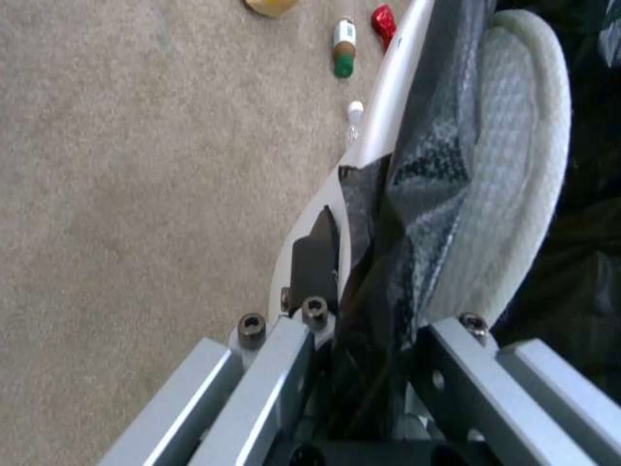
Looking from the camera, how much further away is the point at (281, 101) than the point at (112, 118)?
=> 7.6 inches
Looking from the camera, how much further away is the bottle near (344, 47) than the point at (50, 403)?
=> 15.1 inches
Looking from the camera, how much further away is the point at (248, 223) than the point at (96, 326)?
=> 5.9 inches
